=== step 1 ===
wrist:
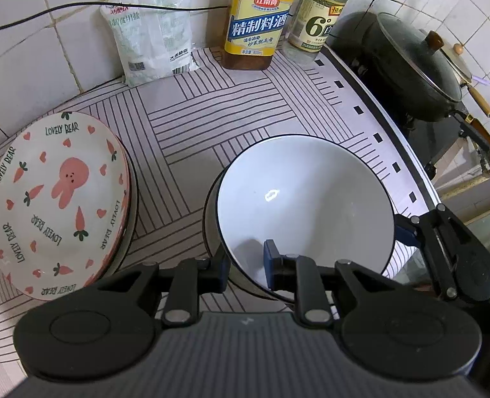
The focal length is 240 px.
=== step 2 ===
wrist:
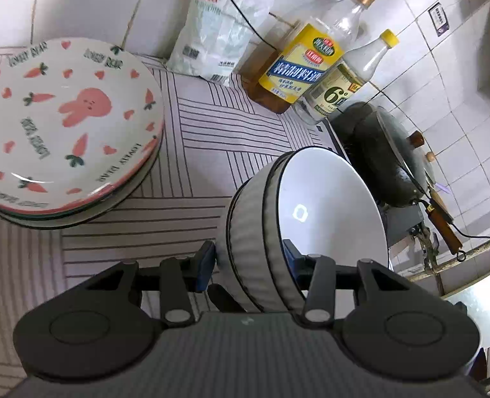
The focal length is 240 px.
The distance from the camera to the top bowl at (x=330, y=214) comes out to 7.4 inches.
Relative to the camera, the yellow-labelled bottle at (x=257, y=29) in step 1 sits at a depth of 9.6 inches.
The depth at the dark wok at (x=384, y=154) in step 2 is 17.4 inches.
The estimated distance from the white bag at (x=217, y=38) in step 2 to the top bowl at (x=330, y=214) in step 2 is 9.5 inches.
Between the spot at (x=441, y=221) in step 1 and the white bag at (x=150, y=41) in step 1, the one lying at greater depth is the white bag at (x=150, y=41) in step 1.
